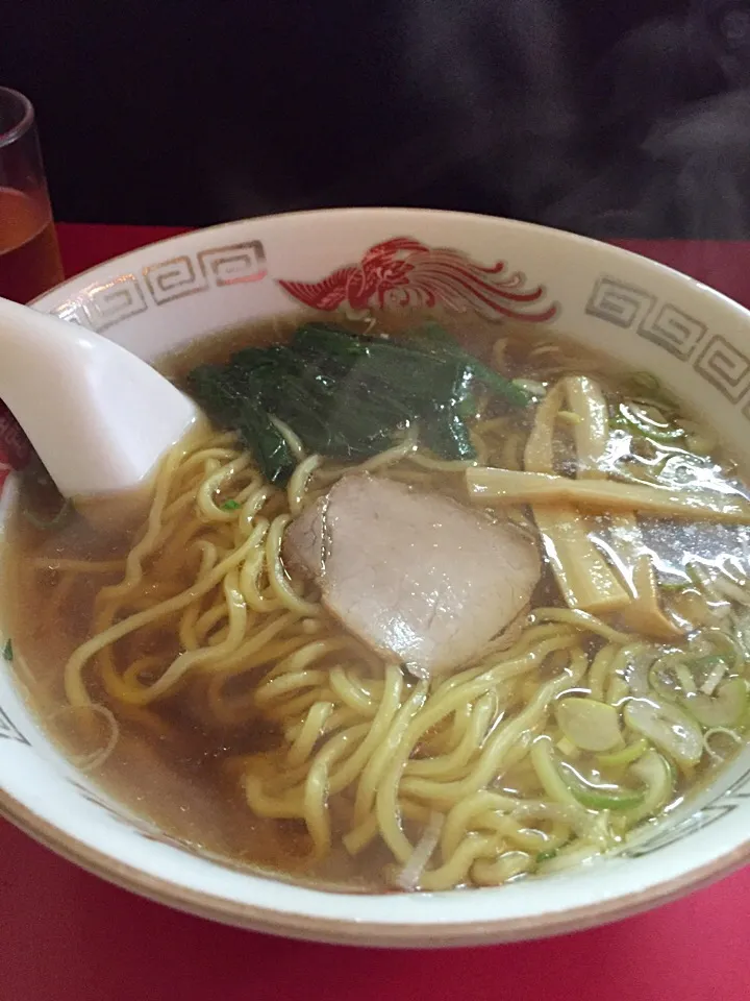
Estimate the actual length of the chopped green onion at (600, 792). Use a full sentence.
The object referred to as the chopped green onion at (600, 792) is roughly 1.7 cm long.
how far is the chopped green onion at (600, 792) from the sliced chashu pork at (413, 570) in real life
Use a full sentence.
Measured in 3D, the distance from the sliced chashu pork at (413, 570) to the chopped green onion at (600, 792) is 7.1 cm.
